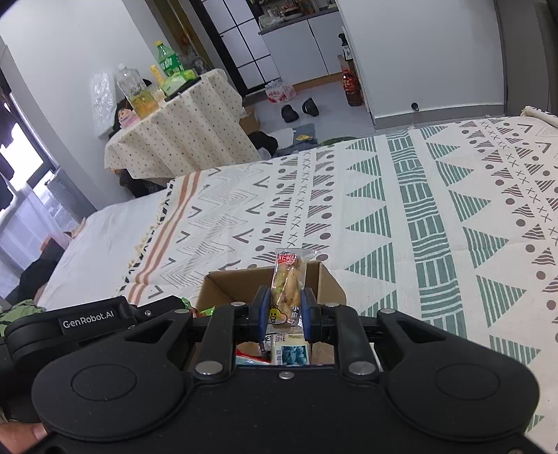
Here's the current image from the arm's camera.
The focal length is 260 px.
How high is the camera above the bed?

0.301 m

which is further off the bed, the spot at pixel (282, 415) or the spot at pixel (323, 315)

the spot at pixel (282, 415)

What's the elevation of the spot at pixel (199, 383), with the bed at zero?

0.253 m

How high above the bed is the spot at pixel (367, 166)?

0.000 m

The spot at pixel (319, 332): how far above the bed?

0.210 m

